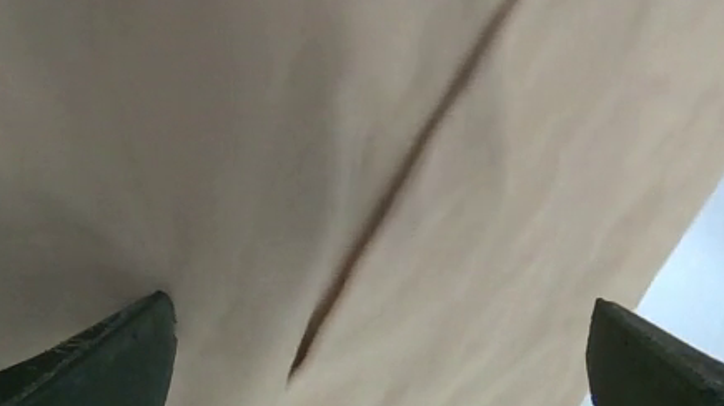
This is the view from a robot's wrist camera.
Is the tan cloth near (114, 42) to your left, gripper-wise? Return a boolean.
True
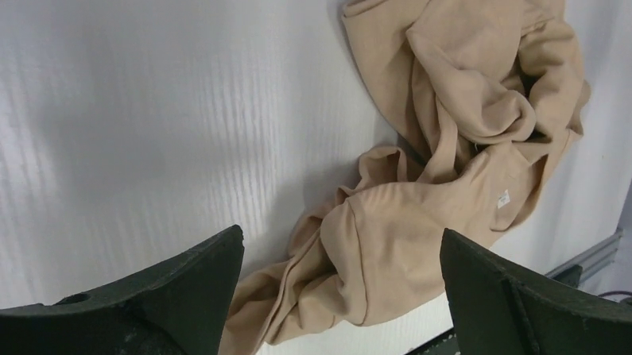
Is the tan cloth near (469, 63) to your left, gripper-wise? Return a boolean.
False
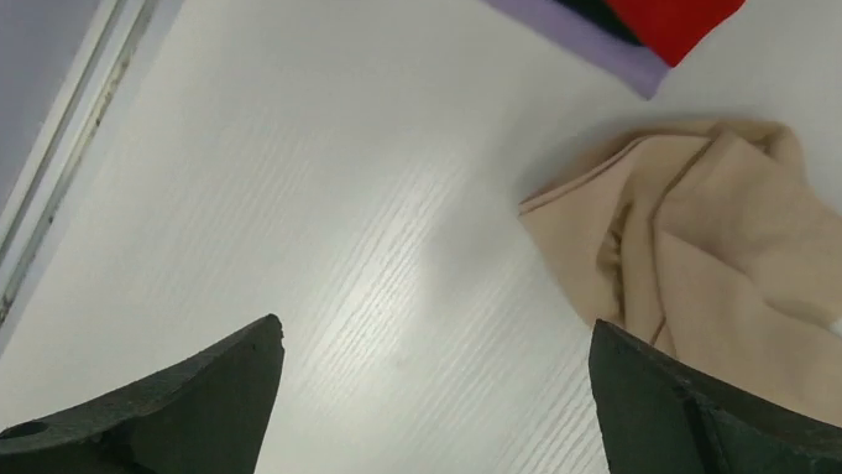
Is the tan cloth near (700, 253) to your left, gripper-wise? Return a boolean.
False
